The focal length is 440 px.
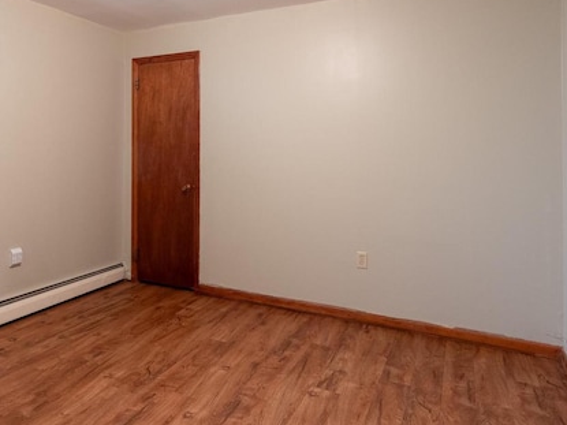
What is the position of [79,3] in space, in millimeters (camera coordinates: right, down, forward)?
(-1571, -1613, 3179)

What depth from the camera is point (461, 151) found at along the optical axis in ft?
10.0

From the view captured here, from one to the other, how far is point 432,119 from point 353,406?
193cm

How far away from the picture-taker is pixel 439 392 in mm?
2448

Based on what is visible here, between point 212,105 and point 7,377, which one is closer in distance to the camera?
point 7,377

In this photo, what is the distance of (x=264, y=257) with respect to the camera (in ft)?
12.2

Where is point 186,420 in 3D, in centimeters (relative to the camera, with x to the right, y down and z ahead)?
(-46, 97, 205)

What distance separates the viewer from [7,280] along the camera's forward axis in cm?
312

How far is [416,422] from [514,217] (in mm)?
1524

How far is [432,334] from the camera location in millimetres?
3232

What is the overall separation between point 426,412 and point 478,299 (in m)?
1.12

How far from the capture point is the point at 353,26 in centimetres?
326

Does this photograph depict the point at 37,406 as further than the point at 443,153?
No

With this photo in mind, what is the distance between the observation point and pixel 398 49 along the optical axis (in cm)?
315

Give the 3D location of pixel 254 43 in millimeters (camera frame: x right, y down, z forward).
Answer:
(-244, -1400, 3556)

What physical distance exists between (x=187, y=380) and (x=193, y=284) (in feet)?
5.32

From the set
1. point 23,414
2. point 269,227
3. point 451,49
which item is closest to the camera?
point 23,414

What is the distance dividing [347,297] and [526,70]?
1.95 metres

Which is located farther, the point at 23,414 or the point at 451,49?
the point at 451,49

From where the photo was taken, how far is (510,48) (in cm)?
290

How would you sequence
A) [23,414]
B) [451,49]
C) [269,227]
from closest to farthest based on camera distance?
[23,414], [451,49], [269,227]

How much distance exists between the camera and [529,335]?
300 cm

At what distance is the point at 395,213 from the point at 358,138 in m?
0.61
